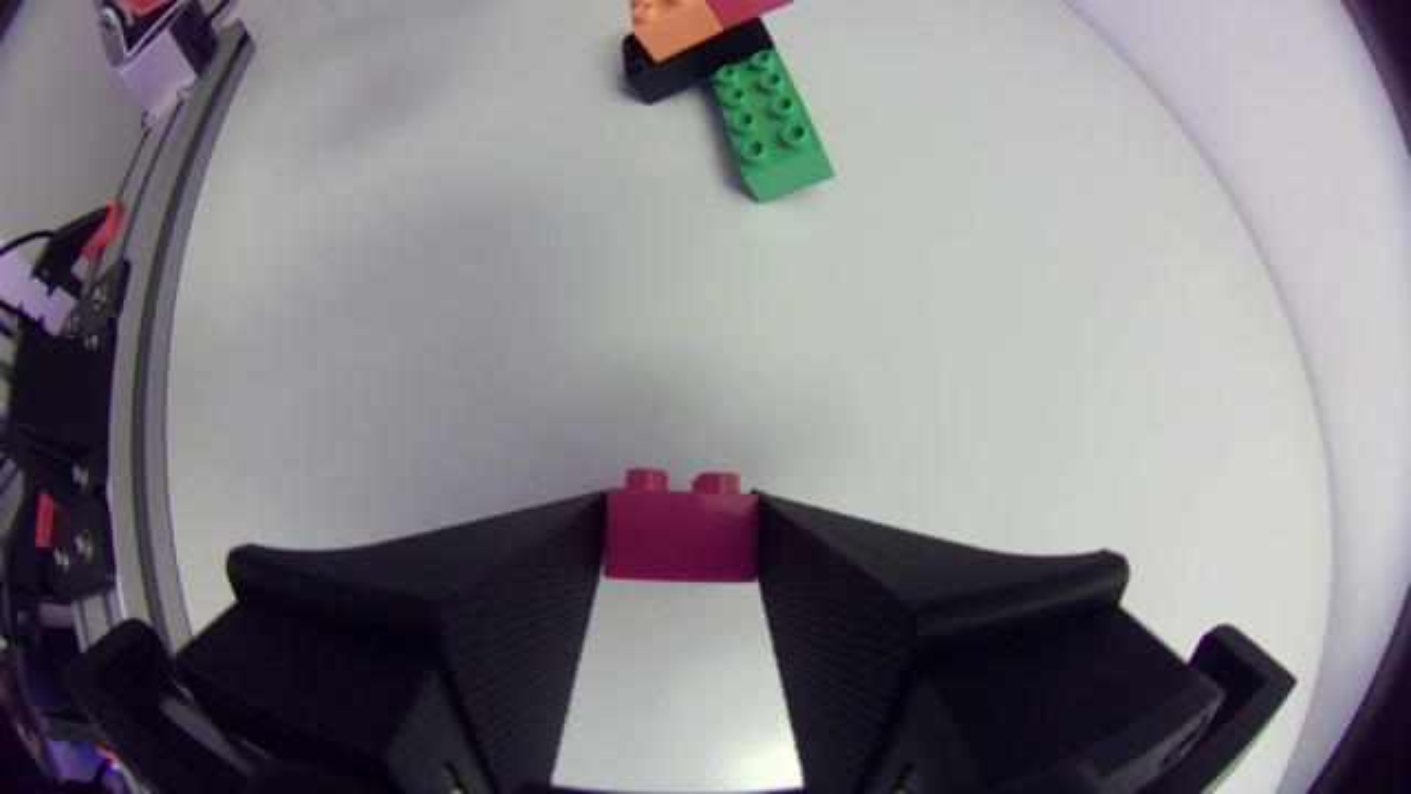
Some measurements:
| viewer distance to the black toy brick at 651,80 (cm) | 19.0 |
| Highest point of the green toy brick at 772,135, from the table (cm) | 3.2 |
